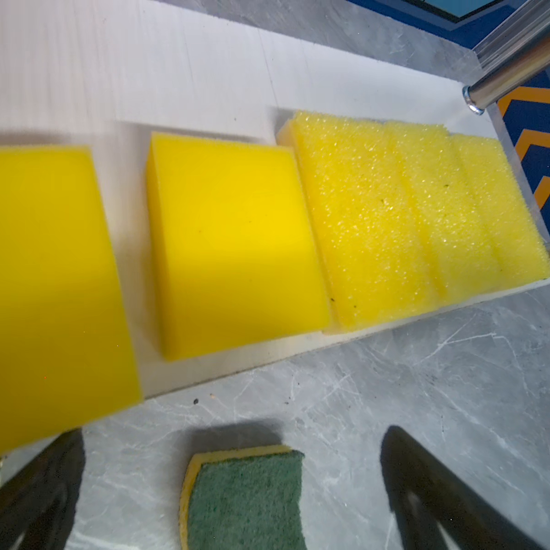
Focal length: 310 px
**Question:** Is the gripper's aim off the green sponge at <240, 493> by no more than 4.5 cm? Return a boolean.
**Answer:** false

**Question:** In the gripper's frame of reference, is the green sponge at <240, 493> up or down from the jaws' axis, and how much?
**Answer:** down by 8.9 cm

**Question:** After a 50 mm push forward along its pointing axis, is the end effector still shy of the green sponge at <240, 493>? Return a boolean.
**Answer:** false

